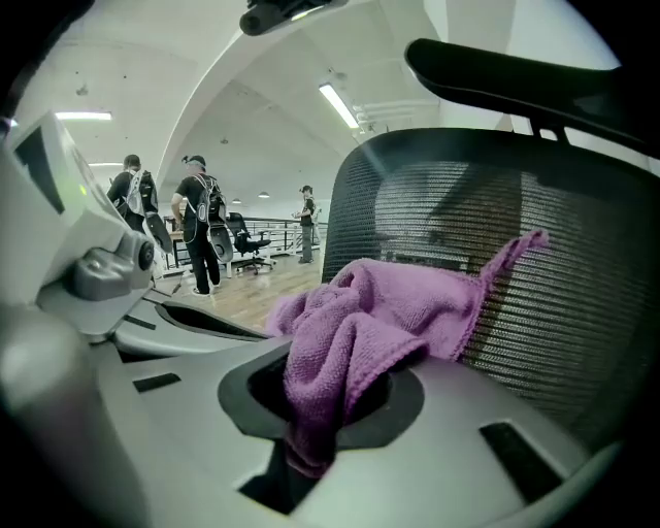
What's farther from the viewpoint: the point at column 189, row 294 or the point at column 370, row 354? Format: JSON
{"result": "point at column 189, row 294"}

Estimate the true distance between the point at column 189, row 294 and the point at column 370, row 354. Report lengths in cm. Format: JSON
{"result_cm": 243.8}

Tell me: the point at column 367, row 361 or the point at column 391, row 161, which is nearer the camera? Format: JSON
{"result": "point at column 367, row 361"}

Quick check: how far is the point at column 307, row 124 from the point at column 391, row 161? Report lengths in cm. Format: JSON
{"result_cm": 405.1}

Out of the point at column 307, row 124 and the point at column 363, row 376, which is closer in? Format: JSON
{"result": "point at column 363, row 376"}

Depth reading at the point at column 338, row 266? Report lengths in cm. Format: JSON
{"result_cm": 12.6}

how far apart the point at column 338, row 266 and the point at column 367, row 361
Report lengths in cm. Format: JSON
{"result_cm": 7.5}

